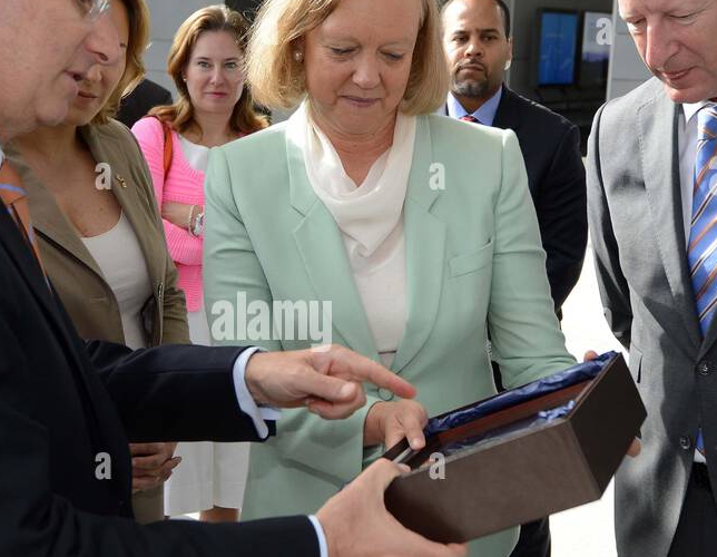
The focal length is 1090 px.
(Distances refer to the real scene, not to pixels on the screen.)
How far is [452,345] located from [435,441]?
1.23 feet

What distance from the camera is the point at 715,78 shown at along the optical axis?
200 cm

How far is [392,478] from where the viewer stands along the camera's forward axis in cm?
138

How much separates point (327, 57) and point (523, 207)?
1.52 ft

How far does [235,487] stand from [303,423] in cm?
210

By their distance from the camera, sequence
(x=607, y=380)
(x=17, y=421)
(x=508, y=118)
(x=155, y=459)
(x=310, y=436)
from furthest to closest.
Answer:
(x=508, y=118) → (x=155, y=459) → (x=310, y=436) → (x=607, y=380) → (x=17, y=421)

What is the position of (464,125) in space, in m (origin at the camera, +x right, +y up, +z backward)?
(0.21, 0.30, -2.20)

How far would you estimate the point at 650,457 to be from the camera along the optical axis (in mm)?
2147

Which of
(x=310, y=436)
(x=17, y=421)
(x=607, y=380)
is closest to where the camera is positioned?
(x=17, y=421)

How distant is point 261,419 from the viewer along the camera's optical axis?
1724mm

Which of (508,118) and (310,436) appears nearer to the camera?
(310,436)

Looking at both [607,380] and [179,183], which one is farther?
[179,183]

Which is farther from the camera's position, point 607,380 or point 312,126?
point 312,126

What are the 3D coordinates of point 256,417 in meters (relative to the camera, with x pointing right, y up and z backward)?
(-0.16, -0.22, -1.71)

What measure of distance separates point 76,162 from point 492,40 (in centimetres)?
202

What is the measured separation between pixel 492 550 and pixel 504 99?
2.18 meters

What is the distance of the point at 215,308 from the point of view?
6.73ft

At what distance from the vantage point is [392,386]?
1.71 meters

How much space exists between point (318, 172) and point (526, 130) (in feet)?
5.95

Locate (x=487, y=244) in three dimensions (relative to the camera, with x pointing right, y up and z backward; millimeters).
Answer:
(236, 61, -2060)

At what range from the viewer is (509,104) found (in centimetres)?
385

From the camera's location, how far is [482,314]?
2054 mm

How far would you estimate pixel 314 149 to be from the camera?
2109mm
